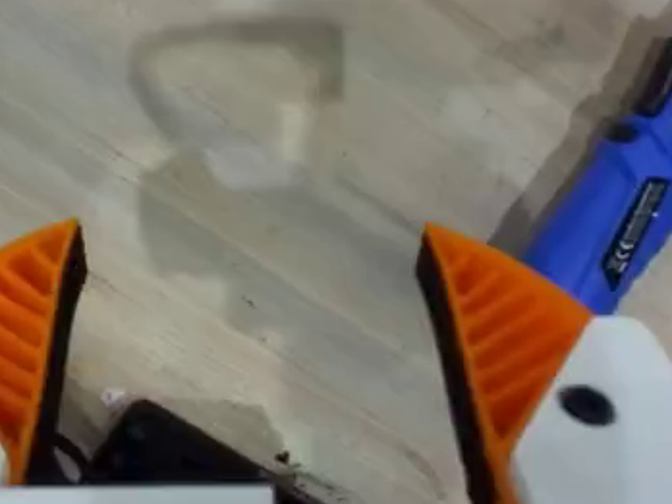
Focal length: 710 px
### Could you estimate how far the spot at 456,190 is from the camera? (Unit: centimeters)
34.9 cm.

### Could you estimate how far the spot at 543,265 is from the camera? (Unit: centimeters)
32.9 cm.

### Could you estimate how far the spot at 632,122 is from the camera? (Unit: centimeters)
31.8 cm.

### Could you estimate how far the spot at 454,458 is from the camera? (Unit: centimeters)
40.0 cm.

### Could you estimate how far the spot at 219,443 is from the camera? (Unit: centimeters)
38.3 cm.

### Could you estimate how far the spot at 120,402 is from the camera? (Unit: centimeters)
37.3 cm.

